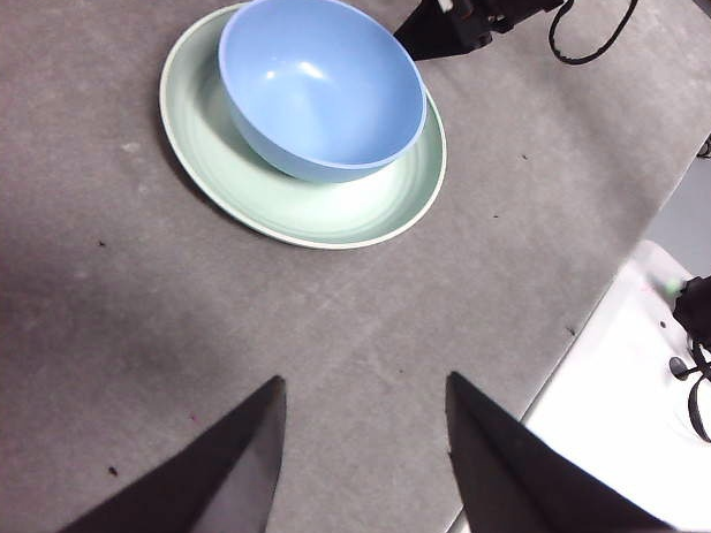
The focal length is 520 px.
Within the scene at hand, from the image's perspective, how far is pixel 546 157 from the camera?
18.90 inches

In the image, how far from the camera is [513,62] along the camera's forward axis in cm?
52.2

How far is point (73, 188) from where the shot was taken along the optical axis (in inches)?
12.08

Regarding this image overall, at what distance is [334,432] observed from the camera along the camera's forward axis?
0.305 meters

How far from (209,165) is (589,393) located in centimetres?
31.2

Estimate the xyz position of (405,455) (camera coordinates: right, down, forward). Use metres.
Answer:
(0.030, 0.114, 0.315)

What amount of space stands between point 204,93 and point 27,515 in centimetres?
26.4

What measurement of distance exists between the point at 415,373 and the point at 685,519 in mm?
228

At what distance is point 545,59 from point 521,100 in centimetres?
8.3

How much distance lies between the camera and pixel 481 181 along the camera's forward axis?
437 millimetres

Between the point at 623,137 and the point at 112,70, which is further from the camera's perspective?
the point at 623,137

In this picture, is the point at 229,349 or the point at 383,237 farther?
the point at 383,237

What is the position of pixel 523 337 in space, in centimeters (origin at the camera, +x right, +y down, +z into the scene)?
(12.4, 5.3, 38.4)

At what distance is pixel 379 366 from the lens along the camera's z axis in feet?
1.092

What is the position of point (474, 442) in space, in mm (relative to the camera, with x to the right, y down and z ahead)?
(22, 33, 97)

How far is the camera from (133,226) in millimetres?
311

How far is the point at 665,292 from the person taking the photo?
1.505 ft

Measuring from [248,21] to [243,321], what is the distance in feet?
0.655

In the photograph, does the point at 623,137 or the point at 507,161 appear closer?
the point at 507,161

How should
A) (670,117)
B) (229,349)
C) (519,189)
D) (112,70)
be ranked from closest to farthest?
(229,349) < (112,70) < (519,189) < (670,117)

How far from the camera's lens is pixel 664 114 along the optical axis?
0.590 meters

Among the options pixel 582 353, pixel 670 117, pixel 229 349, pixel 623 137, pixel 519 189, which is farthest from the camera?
pixel 670 117

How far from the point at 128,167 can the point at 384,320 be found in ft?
0.613
